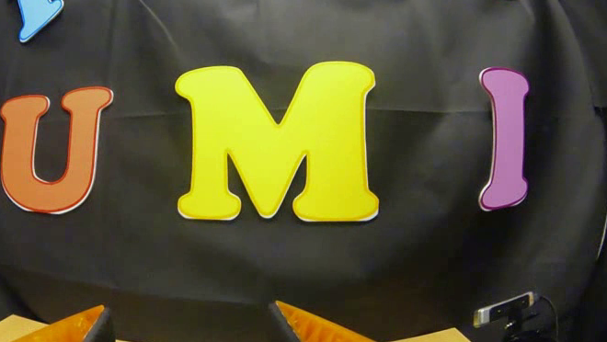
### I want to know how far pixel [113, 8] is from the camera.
40.1 cm

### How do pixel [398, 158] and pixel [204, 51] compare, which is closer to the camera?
Pixel [204, 51]

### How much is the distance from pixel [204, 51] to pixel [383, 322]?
67.5 cm

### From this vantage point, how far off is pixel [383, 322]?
52.4 cm

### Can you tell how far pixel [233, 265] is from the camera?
46.6 cm

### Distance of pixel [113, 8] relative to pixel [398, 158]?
62.6 cm

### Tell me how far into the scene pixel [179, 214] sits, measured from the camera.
44.6 cm

